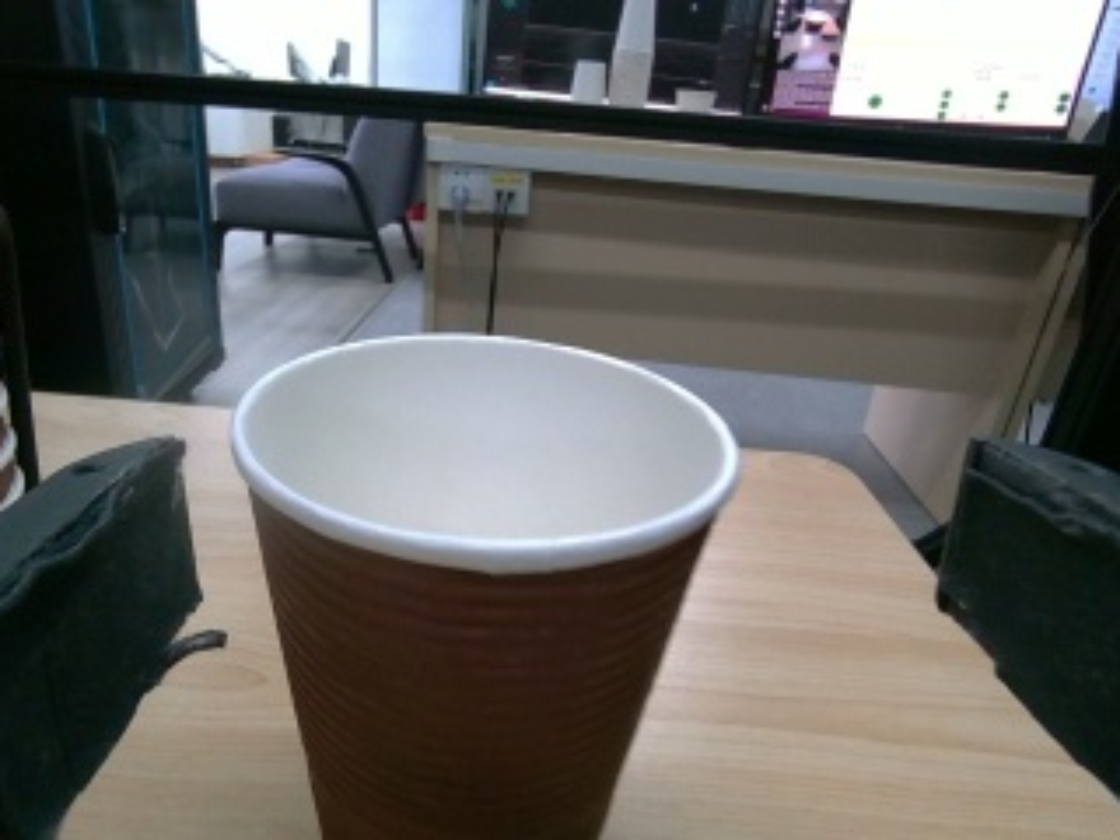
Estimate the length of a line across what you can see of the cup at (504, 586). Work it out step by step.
Physical size ≈ 6.6 cm
Endpoints: (271, 586), (687, 586)
Size in the image = 687 - 271 = 416 px
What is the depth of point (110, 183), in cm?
145.3
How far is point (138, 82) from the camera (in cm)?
105.0
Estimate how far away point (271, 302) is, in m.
2.982
